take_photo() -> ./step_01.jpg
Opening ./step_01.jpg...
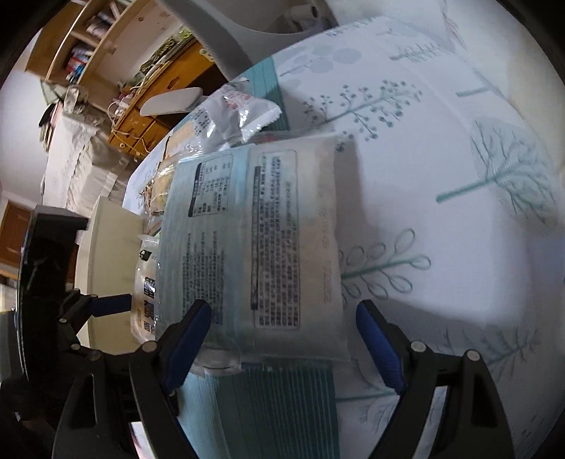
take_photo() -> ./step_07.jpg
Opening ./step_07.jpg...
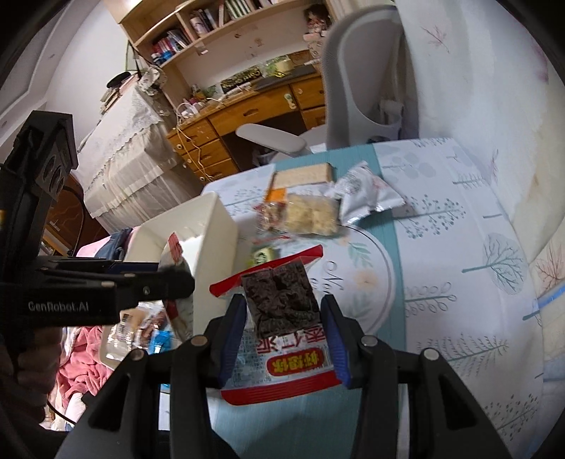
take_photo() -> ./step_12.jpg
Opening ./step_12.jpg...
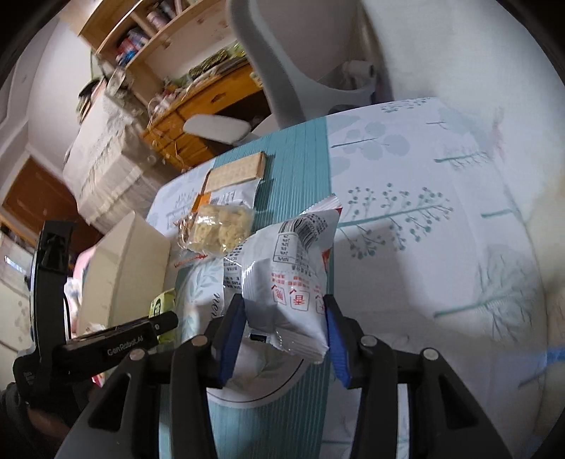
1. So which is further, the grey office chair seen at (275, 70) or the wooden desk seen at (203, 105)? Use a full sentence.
Depth comparison of the grey office chair seen at (275, 70) and the wooden desk seen at (203, 105): the farther is the wooden desk.
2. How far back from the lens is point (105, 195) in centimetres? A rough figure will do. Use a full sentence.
From the viewpoint of this photo, point (105, 195) is 130 centimetres away.
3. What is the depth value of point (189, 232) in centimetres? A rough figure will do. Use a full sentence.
From where the picture was taken, point (189, 232) is about 27 centimetres away.
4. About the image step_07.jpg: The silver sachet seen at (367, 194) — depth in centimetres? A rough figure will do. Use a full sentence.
The depth at the silver sachet seen at (367, 194) is 27 centimetres.
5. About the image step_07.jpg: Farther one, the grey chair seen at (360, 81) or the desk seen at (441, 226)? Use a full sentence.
Between the grey chair seen at (360, 81) and the desk seen at (441, 226), the more distant from the lens is the grey chair.
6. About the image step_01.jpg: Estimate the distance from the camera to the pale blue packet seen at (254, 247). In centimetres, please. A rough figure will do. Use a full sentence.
Measured from the camera, the pale blue packet seen at (254, 247) is 12 centimetres away.
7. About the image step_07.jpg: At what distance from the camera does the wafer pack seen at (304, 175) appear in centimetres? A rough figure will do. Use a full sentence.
In camera coordinates, the wafer pack seen at (304, 175) has a depth of 40 centimetres.
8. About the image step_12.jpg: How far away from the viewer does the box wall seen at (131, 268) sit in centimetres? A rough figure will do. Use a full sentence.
From where the picture was taken, the box wall seen at (131, 268) is about 24 centimetres away.
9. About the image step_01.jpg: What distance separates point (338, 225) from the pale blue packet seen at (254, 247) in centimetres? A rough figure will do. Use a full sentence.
Taking depth into account, point (338, 225) and the pale blue packet seen at (254, 247) are 6 centimetres apart.
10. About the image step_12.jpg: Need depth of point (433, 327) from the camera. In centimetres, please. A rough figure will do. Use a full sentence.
In camera coordinates, point (433, 327) has a depth of 13 centimetres.
